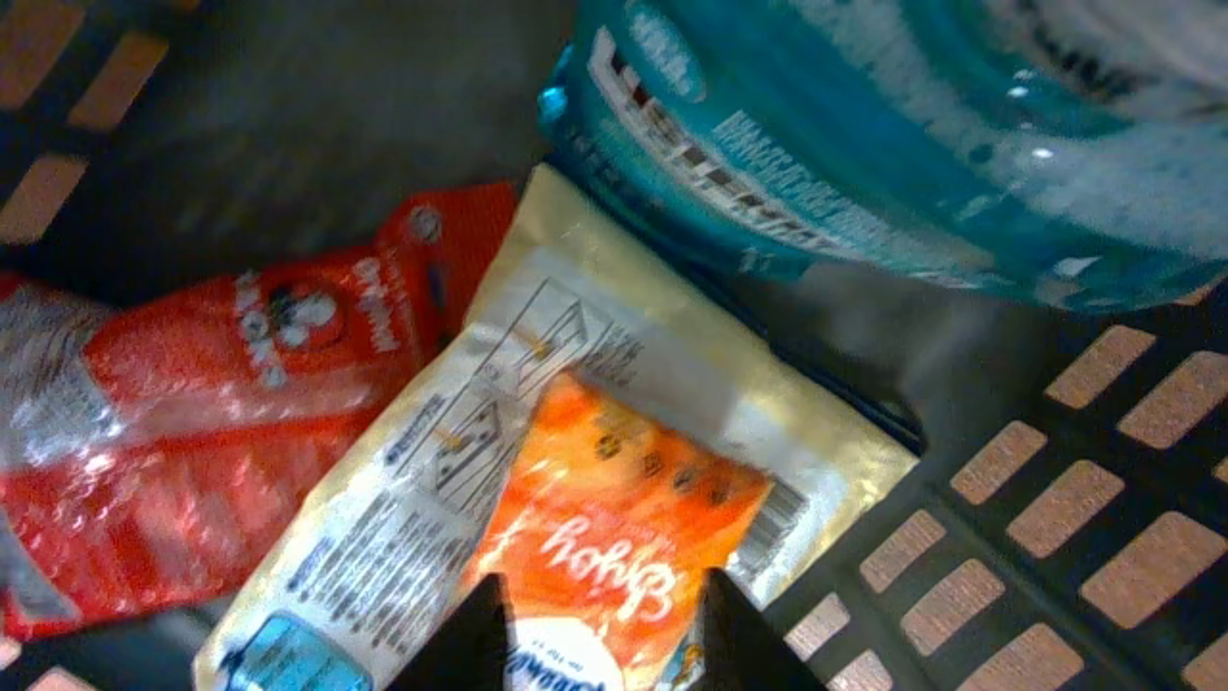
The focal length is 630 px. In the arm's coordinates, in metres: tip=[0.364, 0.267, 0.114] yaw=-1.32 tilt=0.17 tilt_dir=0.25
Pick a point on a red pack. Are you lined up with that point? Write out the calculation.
Red pack: at (188, 402)
Spot straight below the gripper: (611, 461)
Offset right in the image ≈ -0.102 m
Offset up in the image ≈ 0.004 m
Image right, in the arm's axes = (cos(yaw), sin(yaw)) = (cos(-1.32), sin(-1.32)) = (0.248, -0.969)
Image up, in the arm's axes = (-sin(yaw), cos(yaw)) = (0.969, 0.248)
Move = offset right × image right + offset up × image up = -0.102 × (0.248, -0.969) + 0.004 × (0.969, 0.248) = (-0.021, 0.100) m
Goal = tip + move = (0.364, 0.267) + (-0.021, 0.100) = (0.343, 0.367) m
Length of the move = √((-0.021)² + 0.100²) = 0.102 m
Lined up (within 0.02 m)? 0.102 ≥ 0.02, so no
